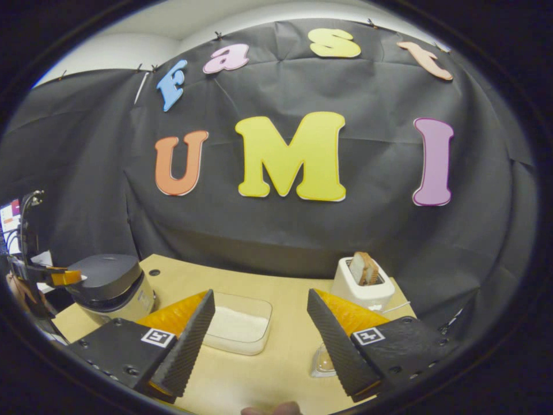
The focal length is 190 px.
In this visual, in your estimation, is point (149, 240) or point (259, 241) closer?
point (259, 241)

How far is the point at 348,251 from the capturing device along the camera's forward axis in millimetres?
575

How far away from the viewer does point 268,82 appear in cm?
54.5

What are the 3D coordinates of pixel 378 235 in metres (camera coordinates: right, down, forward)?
(0.325, 0.090, 0.531)

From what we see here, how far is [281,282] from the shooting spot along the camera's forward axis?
65.8 cm

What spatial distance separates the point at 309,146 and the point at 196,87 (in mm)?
623

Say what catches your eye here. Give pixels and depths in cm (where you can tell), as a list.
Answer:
- wooden table (289, 300): 54.4 cm
- cooker (113, 289): 26.1 cm
- white toaster (362, 283): 42.6 cm
- clear chopstick holder (322, 360)

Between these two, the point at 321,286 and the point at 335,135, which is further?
the point at 321,286

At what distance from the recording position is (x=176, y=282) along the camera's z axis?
0.620 meters

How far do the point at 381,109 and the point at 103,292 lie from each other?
0.918 metres

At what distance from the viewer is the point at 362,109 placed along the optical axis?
0.471 metres

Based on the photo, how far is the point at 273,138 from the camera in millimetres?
574

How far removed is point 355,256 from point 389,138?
0.408m

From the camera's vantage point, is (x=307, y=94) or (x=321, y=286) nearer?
(x=307, y=94)

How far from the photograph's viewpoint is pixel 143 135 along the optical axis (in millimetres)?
787

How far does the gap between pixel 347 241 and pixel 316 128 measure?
0.404 m

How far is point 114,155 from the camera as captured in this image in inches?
30.09

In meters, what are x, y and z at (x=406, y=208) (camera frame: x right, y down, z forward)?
(0.397, -0.009, 0.480)
